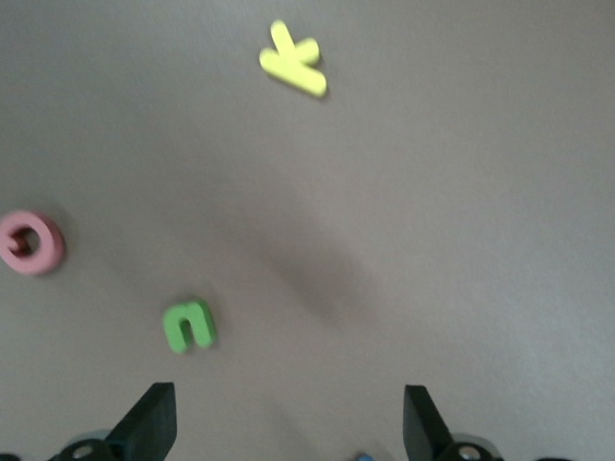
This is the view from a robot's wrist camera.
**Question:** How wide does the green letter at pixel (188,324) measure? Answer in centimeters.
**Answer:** ~2.5 centimeters.

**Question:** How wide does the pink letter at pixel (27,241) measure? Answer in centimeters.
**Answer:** ~3.6 centimeters.

